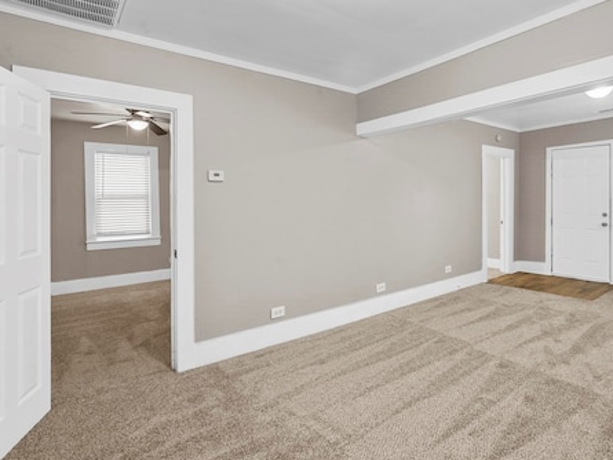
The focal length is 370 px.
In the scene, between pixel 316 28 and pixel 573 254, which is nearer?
pixel 316 28

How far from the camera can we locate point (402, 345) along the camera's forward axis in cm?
334

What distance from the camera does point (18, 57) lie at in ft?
8.55

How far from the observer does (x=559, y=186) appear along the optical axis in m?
5.54

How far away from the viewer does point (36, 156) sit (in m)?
2.48

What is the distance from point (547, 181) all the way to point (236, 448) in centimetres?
606

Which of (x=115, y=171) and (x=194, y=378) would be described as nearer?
(x=194, y=378)

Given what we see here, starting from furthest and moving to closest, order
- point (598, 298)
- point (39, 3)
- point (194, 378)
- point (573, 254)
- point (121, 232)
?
1. point (121, 232)
2. point (573, 254)
3. point (598, 298)
4. point (194, 378)
5. point (39, 3)

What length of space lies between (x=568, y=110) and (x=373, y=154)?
3114 mm

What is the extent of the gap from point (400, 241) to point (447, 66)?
219 cm

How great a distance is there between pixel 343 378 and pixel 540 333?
2.07 meters

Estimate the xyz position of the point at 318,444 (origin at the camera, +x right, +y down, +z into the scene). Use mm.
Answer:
(87, 1186, 2110)

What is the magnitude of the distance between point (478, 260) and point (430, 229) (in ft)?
4.06

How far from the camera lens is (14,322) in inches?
91.7

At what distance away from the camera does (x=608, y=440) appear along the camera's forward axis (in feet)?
6.11

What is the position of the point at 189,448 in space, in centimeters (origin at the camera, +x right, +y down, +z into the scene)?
(-62, 119, 219)

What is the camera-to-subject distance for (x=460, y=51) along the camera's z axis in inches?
110

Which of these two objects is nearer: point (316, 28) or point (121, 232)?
point (316, 28)

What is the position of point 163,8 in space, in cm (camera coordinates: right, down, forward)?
(-92, -146, 250)

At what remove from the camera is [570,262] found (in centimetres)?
545

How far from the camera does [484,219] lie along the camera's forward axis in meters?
5.40

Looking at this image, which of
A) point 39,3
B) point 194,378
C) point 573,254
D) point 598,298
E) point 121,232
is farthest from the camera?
point 121,232

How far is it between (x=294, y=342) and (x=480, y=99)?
272cm
